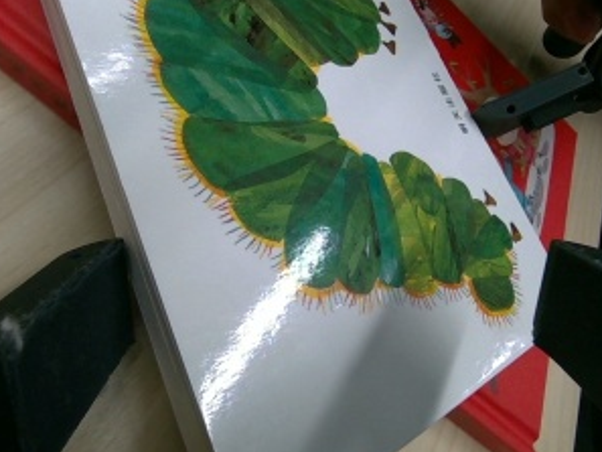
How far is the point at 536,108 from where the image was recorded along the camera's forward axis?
6.36 inches

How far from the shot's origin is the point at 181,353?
3.07 inches

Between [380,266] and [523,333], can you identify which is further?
[523,333]

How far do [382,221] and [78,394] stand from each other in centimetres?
7.6

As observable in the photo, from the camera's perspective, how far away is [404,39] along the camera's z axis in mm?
160

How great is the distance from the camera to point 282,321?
8.9 centimetres

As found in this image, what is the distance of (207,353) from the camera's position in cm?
8.0

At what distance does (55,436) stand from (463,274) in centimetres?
10.4

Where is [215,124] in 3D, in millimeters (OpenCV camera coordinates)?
(-19, -22, 96)

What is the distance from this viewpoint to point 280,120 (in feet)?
0.35

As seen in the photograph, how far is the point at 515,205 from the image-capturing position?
0.510 feet

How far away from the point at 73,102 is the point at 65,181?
20 millimetres

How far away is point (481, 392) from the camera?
0.14 meters

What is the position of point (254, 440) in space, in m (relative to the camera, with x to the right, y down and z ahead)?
(-0.008, 0.039, 0.079)

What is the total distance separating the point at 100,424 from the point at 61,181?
56 mm

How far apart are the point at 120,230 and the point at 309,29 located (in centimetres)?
8.2

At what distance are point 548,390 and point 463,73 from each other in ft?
0.44

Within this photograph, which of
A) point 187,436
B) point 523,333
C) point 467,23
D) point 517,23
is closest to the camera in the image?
point 187,436

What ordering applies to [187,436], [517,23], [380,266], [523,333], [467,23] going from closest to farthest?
[187,436] < [380,266] < [523,333] < [467,23] < [517,23]

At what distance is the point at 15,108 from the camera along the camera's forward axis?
104 millimetres

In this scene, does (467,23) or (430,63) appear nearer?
(430,63)

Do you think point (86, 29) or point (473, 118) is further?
point (473, 118)

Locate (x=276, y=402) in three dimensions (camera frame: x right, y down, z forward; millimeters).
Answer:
(-5, 33, 83)
